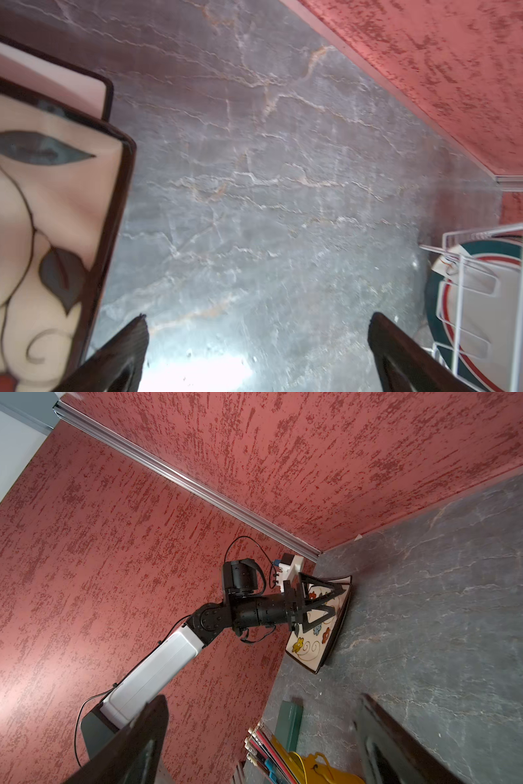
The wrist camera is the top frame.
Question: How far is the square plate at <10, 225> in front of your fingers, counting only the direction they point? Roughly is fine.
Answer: 2 cm ahead.

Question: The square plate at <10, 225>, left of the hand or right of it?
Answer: left

